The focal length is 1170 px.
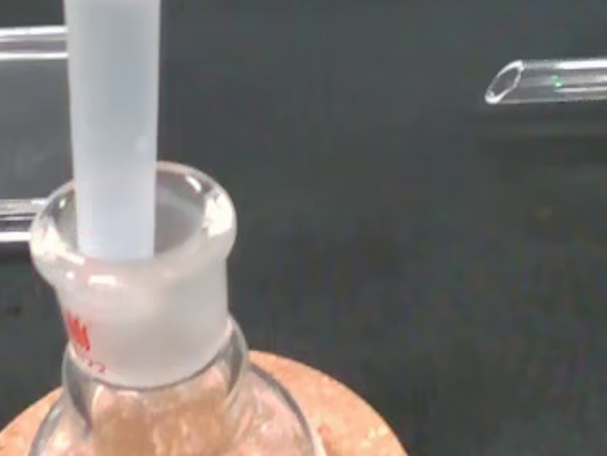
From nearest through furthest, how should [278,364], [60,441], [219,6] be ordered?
[60,441] → [278,364] → [219,6]

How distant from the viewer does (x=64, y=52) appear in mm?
361

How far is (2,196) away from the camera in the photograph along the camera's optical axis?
0.302 m

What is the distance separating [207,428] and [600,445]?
3.98 inches

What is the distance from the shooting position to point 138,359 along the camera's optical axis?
0.512ft

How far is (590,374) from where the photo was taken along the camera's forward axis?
25.2cm

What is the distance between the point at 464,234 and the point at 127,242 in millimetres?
156

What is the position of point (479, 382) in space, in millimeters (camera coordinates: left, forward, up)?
(-37, 251, -33)

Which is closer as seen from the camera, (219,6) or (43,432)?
(43,432)

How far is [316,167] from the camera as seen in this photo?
31.5 cm

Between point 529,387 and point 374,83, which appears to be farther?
point 374,83

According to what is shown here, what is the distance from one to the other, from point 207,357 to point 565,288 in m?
0.134

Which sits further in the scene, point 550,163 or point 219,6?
point 219,6

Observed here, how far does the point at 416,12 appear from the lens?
381 mm

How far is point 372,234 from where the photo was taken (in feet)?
0.957

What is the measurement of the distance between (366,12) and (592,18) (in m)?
0.072

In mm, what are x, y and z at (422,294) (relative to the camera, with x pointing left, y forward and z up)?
(-28, 274, -15)

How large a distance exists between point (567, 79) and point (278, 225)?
89 millimetres

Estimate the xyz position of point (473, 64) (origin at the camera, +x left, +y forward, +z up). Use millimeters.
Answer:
(-51, 353, 50)

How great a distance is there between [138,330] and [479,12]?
0.832 ft

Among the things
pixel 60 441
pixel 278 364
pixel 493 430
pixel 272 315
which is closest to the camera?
pixel 60 441

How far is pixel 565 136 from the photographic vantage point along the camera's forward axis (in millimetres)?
321

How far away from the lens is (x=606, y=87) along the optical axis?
12.44 inches
